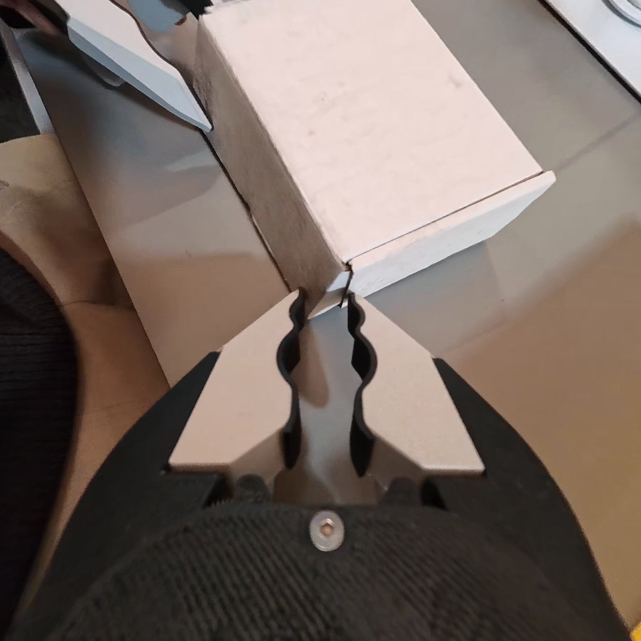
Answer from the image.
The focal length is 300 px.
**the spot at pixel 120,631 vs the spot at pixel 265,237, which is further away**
the spot at pixel 265,237

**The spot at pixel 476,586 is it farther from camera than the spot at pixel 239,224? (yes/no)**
no

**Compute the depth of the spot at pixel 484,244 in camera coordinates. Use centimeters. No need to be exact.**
~18 cm

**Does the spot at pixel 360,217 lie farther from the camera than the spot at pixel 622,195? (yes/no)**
no

